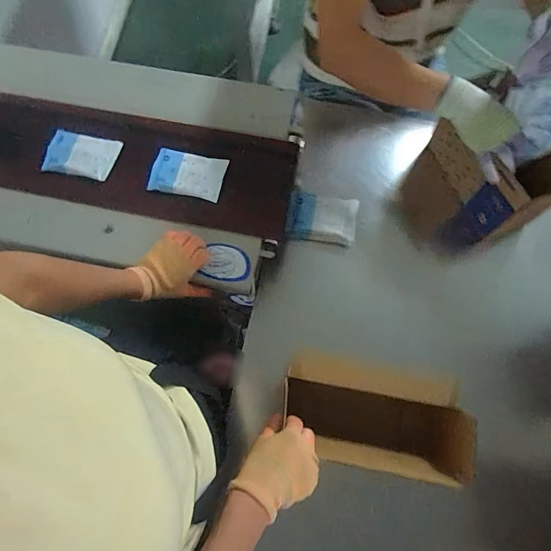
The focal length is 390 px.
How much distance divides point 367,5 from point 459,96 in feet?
0.952

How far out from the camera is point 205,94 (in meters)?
0.772

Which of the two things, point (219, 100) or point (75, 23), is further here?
point (75, 23)

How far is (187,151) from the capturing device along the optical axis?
28.37 inches

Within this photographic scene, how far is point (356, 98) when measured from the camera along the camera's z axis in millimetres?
877

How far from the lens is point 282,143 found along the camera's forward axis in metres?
0.738

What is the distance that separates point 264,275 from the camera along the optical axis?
30.66 inches

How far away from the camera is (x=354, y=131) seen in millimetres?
939

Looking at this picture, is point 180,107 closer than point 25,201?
No

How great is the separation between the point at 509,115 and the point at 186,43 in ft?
4.328

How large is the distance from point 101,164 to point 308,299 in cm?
48.8

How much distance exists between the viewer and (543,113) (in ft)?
1.897

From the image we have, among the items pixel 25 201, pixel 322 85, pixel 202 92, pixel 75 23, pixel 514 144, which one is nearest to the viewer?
pixel 514 144

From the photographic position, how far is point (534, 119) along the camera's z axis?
583mm

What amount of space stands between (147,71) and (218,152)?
0.228 metres

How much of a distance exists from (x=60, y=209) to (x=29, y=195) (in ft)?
0.210

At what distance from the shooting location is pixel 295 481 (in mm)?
468

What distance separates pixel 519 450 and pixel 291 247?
86.0cm

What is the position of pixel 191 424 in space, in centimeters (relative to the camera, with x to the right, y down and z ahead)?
(-9.7, 17.1, 44.6)

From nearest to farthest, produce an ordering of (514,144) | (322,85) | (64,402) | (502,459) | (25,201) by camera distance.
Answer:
(64,402) < (514,144) < (25,201) < (322,85) < (502,459)

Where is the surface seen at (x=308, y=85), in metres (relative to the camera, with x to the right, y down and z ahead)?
(0.079, -0.456, 0.933)

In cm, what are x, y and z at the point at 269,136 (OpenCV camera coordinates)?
(-1.1, -26.5, 74.0)

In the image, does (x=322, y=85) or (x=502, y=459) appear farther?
(x=502, y=459)
